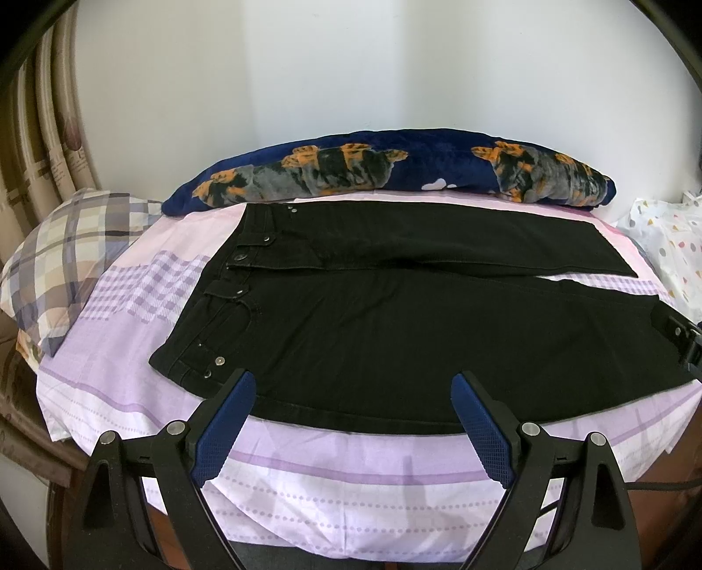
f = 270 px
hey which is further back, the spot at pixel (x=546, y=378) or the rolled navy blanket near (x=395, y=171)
the rolled navy blanket near (x=395, y=171)
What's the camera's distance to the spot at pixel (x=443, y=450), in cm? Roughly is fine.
~18 cm
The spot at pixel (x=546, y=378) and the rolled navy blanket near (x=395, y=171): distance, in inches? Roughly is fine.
~17 in
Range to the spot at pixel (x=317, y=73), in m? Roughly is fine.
~0.45 m
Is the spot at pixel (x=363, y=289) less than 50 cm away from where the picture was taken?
yes
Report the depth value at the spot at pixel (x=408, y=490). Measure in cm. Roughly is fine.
~16 cm
